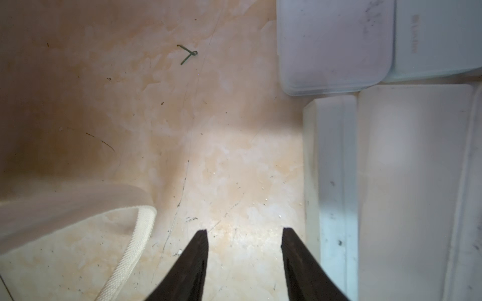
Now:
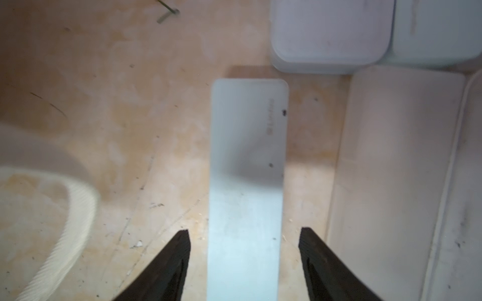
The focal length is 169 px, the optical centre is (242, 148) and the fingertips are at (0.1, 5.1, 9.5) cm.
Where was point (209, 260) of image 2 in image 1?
[239, 264]
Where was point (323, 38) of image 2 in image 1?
[327, 67]
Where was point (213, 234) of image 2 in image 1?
[240, 242]
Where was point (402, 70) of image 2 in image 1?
[406, 87]
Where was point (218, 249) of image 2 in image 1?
[244, 254]
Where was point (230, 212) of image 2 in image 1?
[253, 222]
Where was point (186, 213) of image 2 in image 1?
[217, 224]
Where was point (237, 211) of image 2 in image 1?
[259, 221]
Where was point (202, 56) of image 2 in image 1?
[220, 89]
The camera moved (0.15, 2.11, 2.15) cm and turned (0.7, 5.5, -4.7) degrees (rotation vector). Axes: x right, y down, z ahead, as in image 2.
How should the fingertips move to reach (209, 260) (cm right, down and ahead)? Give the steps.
In image 1: (239, 264)
Lens distortion: small
With the camera's turn undone = (239, 264) rotated by (-0.7, -5.5, 4.7) degrees = (213, 267)
Parallax in y = 267 − 260 = 7 px, too small to triangulate
Depth by eye ≈ 14.5 cm
Right of the camera ≈ -2.8 cm
Down from the camera ≈ 9.0 cm
From the fingertips = (right, down, depth) − fingertips = (-2.8, 9.0, 14.5) − (0.1, 5.1, 9.5) = (-2.9, 3.9, 5.0) cm
Is that point where the fingertips would close? no
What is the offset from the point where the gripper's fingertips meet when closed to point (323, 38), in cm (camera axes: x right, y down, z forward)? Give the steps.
In image 1: (327, 67)
Lens distortion: small
With the camera's turn undone = (327, 67) rotated by (-0.7, -5.5, 4.7) degrees = (313, 79)
Parallax in y = 79 − 38 = 41 px
Pixels from centre = 79 − 148 = -69 px
Depth = (focal length × move down − pixels from centre × move ahead) / parallax = (169 × 2.11 − (-69) × 2.15) / 41 = (356.59 − (-148.35)) / 41 = 504.94 / 41 = 12.3 cm
Right of the camera ≈ 5.9 cm
Down from the camera ≈ -7.5 cm
From the fingertips = (right, down, depth) − fingertips = (5.9, -7.5, 12.3) − (0.1, 5.1, 9.5) = (5.8, -12.6, 2.8) cm
Is that point where the fingertips would close? no
